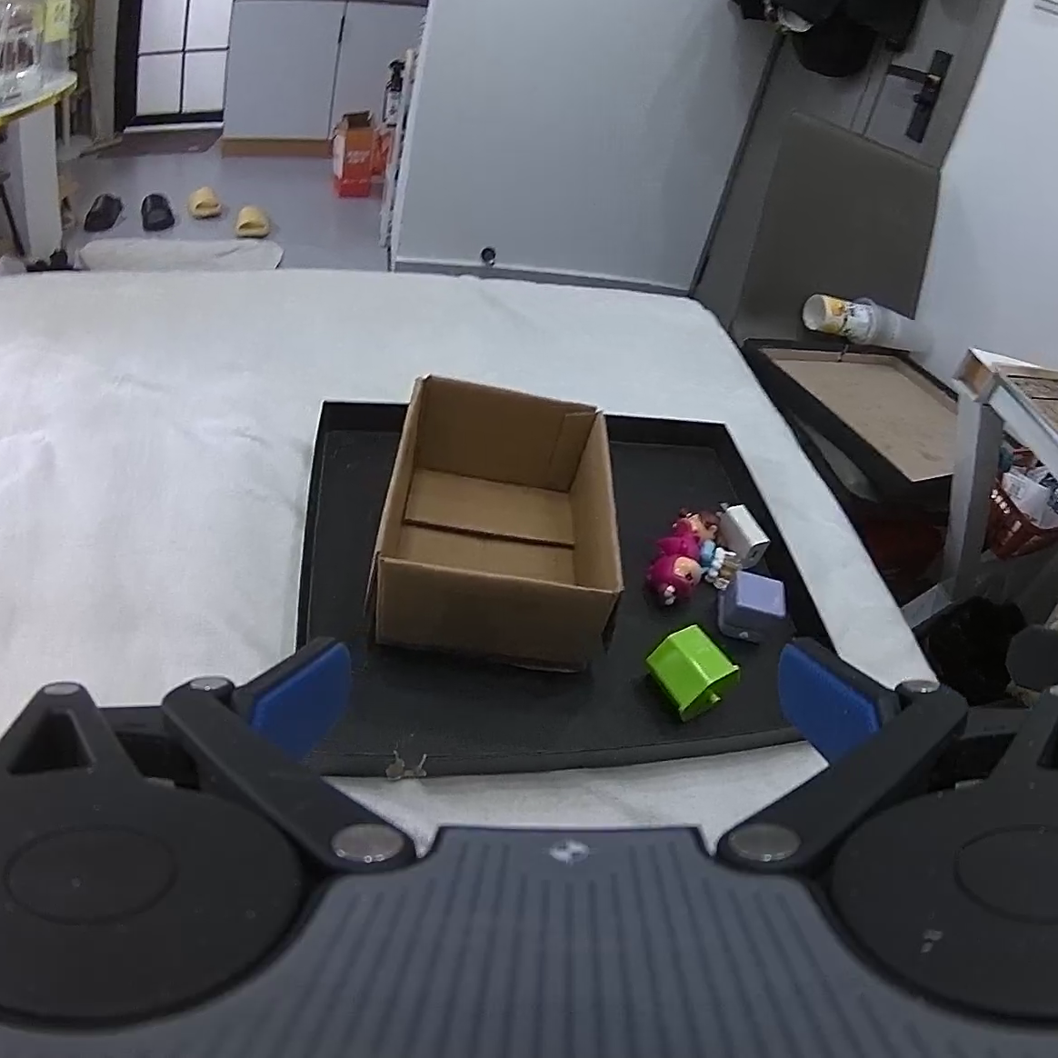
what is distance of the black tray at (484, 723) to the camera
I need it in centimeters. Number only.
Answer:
41.0
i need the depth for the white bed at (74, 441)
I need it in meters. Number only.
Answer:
0.502
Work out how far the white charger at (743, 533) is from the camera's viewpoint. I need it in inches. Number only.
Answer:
22.0
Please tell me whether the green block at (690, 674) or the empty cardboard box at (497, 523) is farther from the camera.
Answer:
empty cardboard box
